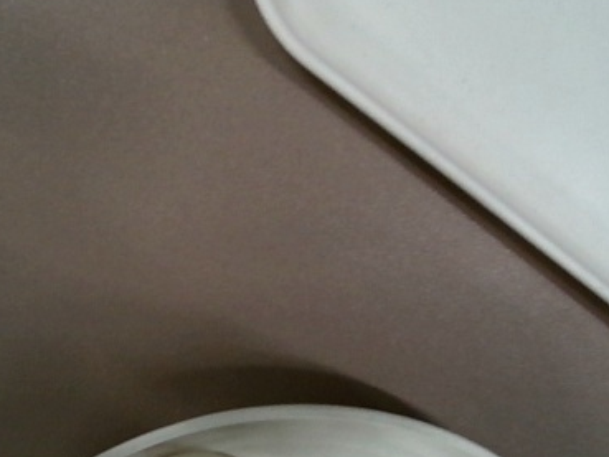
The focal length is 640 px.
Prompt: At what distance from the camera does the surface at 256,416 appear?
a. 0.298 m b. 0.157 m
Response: b

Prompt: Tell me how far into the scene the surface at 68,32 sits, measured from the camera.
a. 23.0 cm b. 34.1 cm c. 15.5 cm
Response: c

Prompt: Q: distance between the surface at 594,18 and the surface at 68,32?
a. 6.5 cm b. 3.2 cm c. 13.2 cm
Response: c

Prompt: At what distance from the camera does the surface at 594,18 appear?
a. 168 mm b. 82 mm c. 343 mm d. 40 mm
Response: a

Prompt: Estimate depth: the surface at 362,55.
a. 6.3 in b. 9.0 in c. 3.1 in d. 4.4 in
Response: a

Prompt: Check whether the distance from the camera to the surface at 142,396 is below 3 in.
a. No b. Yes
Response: a

